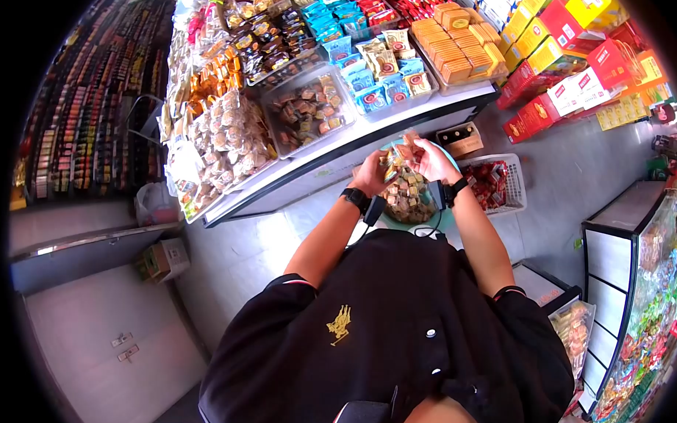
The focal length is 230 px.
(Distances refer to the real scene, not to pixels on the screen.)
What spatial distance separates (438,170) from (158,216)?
254.5 centimetres

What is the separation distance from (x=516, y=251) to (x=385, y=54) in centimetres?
155.1

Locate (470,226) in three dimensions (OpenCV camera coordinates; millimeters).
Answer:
(287, 29, 432)

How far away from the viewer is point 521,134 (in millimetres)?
1061

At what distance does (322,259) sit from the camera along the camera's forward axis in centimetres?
40.5

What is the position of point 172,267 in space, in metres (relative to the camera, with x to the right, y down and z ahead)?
(-1.971, 0.614, 2.070)

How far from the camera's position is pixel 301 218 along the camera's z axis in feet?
5.297

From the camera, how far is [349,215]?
1.535ft

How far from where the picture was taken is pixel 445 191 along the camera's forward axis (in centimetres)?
46.2

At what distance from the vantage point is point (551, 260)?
3.612ft

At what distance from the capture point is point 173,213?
2103 millimetres

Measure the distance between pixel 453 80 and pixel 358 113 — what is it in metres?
0.356

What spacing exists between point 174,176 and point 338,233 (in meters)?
0.987

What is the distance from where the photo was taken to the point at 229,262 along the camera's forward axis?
1.900 m

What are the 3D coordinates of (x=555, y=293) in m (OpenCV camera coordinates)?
(1.180, 0.435, 0.743)

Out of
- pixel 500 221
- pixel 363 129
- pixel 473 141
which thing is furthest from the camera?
pixel 500 221

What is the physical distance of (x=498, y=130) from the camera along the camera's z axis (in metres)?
1.328

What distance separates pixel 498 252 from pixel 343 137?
2.110ft

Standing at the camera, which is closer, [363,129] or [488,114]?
[363,129]

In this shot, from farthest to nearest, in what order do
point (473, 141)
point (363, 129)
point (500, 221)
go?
point (500, 221) > point (473, 141) > point (363, 129)

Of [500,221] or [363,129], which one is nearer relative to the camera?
[363,129]

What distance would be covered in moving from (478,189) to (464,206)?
99.9 cm
